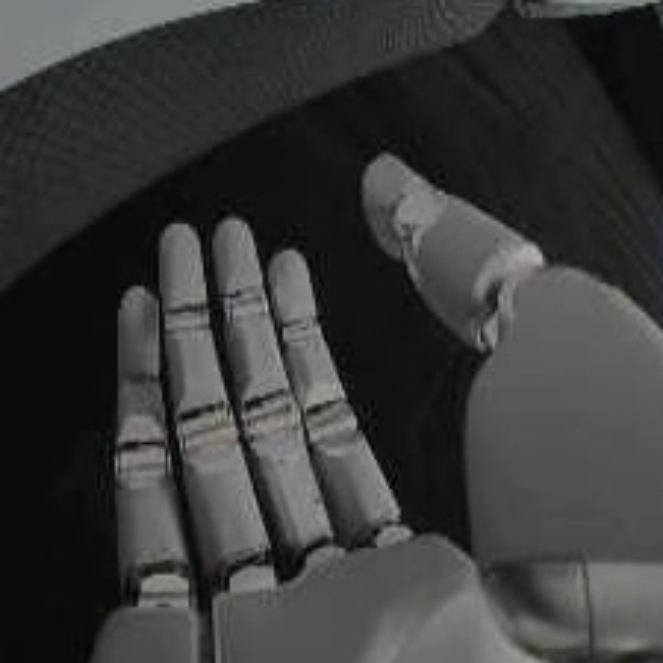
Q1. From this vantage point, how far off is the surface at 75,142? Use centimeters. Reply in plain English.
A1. The estimated depth of the surface at 75,142 from the camera is 18.7 centimeters.

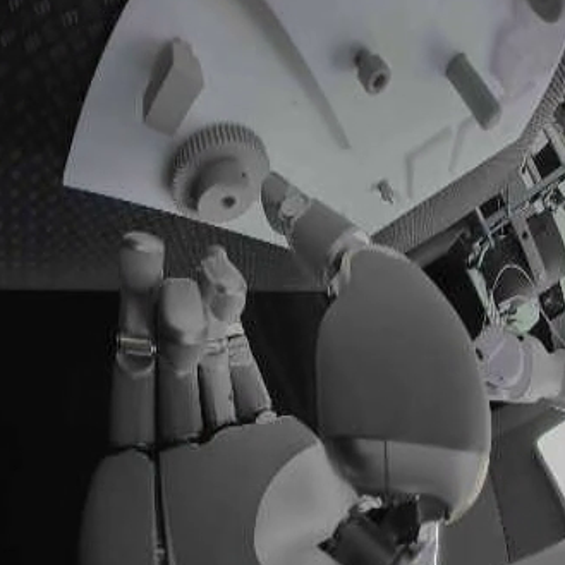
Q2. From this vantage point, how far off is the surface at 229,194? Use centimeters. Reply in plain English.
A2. The estimated depth of the surface at 229,194 from the camera is 12.1 centimeters.

